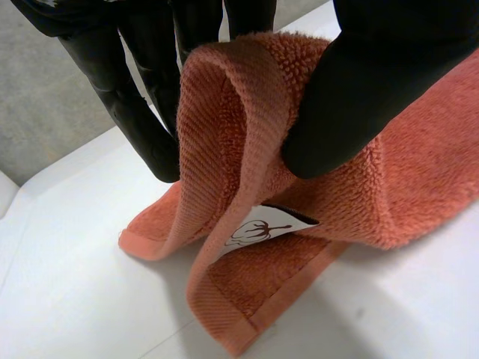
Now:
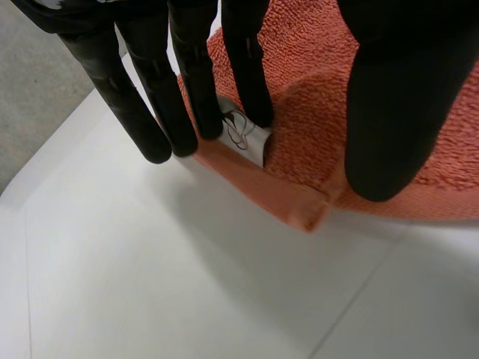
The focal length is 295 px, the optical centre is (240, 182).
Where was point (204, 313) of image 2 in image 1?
[111, 312]
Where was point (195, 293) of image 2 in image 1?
[113, 297]
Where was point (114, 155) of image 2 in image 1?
[114, 181]
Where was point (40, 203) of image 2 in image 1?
[50, 199]
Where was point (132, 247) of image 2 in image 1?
[92, 254]
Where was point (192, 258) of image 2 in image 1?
[123, 273]
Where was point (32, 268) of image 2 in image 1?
[22, 249]
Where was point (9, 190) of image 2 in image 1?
[33, 180]
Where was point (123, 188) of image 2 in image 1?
[107, 208]
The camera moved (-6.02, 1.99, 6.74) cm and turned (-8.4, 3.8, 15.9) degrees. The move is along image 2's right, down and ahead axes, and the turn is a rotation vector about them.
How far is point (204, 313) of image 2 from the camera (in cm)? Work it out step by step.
In image 1: (111, 312)
Lens distortion: small
Without the rotation = (111, 312) rotated by (8.4, -3.8, -15.9) degrees = (130, 298)
Disparity in x = 130 - 204 = -74 px
Pixels from centre = 130 - 240 = -110 px
Depth = (focal length · move right - pixels from centre · move ahead) / disparity = (295 · (-6.02) - (-110) · 6.74) / (-74) = (-1775.9 - (-741.4)) / (-74) = -1034.5 / (-74) = 14.0 cm
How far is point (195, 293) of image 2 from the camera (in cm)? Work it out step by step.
In image 1: (113, 297)
Lens distortion: small
Without the rotation = (113, 297) rotated by (8.4, -3.8, -15.9) degrees = (127, 284)
Disparity in x = 127 - 195 = -68 px
Pixels from centre = 127 - 240 = -113 px
Depth = (focal length · move right - pixels from centre · move ahead) / disparity = (295 · (-6.02) - (-113) · 6.74) / (-68) = (-1775.9 - (-761.62)) / (-68) = -1014.28 / (-68) = 14.9 cm
